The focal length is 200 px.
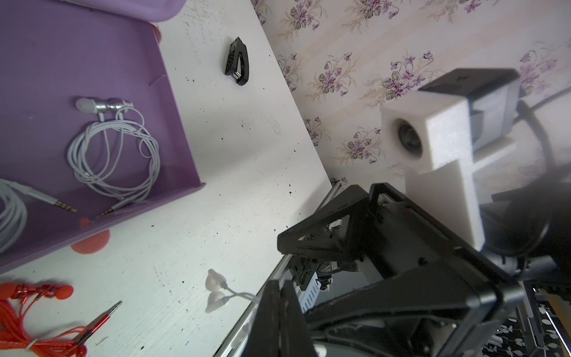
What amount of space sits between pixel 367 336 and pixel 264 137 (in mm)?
429

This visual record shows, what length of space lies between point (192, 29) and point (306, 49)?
0.39 meters

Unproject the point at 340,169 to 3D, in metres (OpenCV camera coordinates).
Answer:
(0.222, -0.024, 0.750)

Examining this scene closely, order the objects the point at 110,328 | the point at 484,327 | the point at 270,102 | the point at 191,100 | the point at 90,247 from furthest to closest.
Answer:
the point at 270,102
the point at 191,100
the point at 110,328
the point at 90,247
the point at 484,327

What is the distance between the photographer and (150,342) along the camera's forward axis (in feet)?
0.77

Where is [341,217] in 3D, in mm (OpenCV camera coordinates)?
(47, 31, 158)

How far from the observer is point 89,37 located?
0.19 meters

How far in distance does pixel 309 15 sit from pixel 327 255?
27.81 inches

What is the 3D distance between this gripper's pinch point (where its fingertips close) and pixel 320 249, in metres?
0.08

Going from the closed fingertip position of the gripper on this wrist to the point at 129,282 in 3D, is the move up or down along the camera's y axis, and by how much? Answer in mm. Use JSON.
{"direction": "down", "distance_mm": 66}

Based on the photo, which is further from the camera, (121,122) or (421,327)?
(121,122)

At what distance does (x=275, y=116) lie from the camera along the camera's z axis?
0.55 meters

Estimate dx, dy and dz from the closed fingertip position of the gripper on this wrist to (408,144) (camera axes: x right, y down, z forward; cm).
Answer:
(6.6, -6.6, 0.8)

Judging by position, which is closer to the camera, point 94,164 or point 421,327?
point 421,327

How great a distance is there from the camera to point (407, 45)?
21.23 inches

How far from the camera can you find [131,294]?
23.2cm

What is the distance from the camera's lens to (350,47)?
1.985 ft

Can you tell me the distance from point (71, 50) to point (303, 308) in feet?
1.67

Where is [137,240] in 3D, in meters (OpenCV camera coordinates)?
(-0.180, 0.075, 0.250)

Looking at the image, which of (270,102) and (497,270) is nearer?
(497,270)

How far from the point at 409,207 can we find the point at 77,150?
0.28 metres

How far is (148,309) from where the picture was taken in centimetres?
24.0

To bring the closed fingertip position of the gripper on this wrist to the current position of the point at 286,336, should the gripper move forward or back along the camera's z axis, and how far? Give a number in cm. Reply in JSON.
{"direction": "back", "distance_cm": 3.1}

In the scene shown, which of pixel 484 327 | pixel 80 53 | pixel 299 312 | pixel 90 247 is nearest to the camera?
pixel 299 312

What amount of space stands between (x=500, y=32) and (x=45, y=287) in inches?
33.87

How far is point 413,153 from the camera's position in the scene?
0.10m

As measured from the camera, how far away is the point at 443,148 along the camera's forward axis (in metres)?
0.09
